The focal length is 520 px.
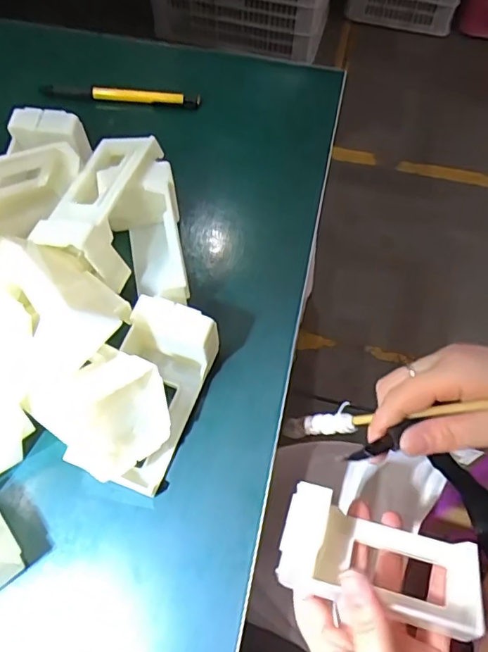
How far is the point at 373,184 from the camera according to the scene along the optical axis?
55.20 inches

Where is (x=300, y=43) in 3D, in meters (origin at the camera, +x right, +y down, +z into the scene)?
(0.168, -0.837, 1.543)

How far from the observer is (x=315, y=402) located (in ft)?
3.807

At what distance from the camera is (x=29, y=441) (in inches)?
12.78

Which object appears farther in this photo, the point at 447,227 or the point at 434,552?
the point at 447,227

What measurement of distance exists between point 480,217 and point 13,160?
1.375m

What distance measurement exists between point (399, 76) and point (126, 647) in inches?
70.64

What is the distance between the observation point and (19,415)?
318 mm

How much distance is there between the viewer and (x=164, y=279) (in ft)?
1.289

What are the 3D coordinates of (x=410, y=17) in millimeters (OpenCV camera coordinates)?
(532, -986, 1664)

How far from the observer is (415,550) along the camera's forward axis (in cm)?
31.9

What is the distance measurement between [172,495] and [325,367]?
90.6cm

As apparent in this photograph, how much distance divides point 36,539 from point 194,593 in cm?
9.8

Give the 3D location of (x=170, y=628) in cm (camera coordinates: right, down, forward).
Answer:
(-4.2, 17.2, 29.5)

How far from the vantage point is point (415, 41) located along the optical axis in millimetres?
1648

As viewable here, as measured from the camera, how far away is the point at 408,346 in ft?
4.183

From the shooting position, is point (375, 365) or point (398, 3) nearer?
point (375, 365)

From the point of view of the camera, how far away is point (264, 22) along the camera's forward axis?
1.485m

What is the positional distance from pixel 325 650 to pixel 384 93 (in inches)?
68.47

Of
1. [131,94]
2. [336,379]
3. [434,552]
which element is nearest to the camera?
[434,552]

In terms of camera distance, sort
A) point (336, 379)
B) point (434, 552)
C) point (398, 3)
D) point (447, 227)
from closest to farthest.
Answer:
1. point (434, 552)
2. point (336, 379)
3. point (447, 227)
4. point (398, 3)

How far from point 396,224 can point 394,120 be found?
21.33 inches

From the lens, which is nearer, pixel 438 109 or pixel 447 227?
pixel 447 227
